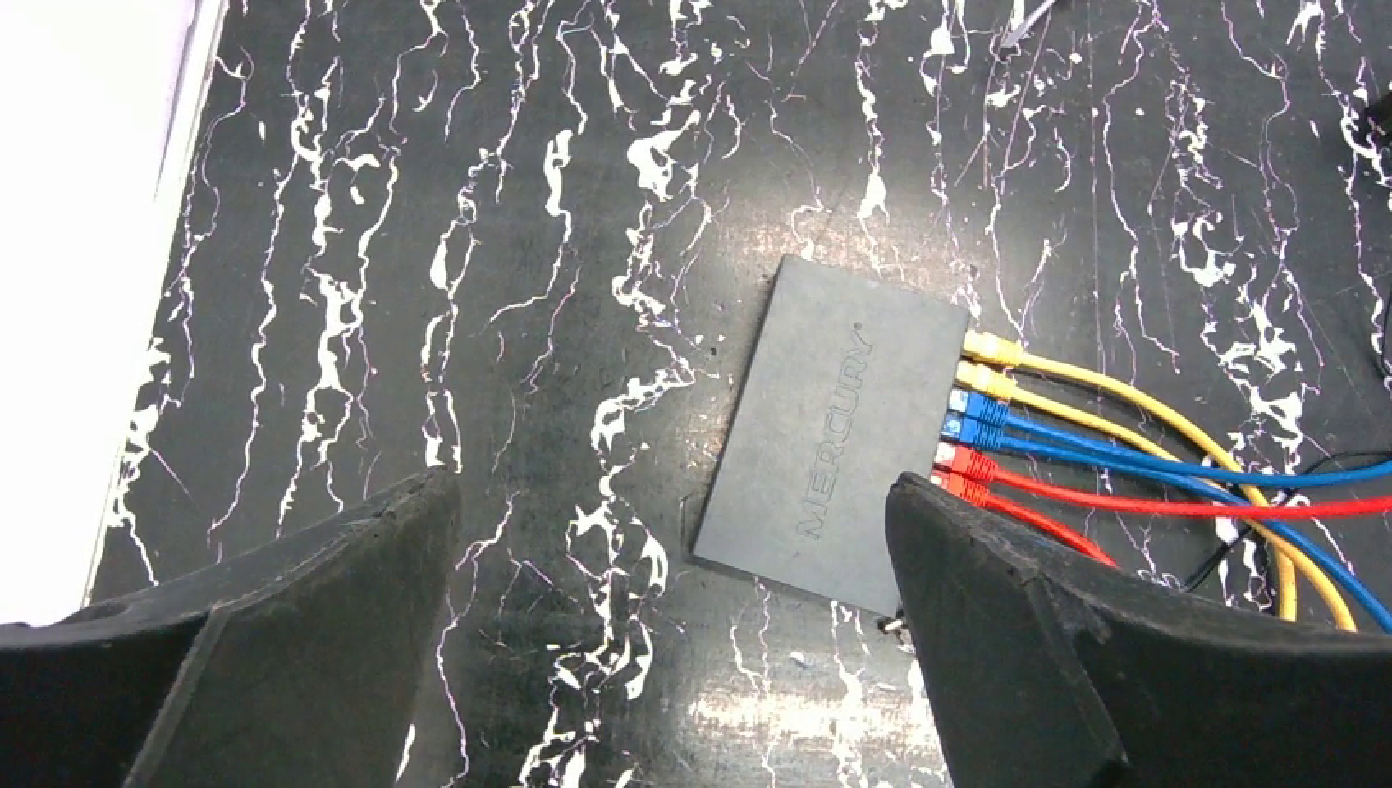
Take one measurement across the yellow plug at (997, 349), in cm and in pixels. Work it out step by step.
True span: about 3.2 cm
Opposite edges: (964, 342), (1023, 356)
Span in pixels = sqrt((1023 - 964)^2 + (356 - 342)^2) = 61 px
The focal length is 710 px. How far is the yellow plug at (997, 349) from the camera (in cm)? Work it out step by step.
Distance from the camera = focal length * true span / span in pixels = 710 * 3.2 / 61 = 37.2 cm
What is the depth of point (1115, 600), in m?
0.081
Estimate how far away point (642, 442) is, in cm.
36.8
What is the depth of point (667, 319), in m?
0.380
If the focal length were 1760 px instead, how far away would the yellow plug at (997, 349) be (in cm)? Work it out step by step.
Distance from the camera = focal length * true span / span in pixels = 1760 * 3.2 / 61 = 92.3 cm
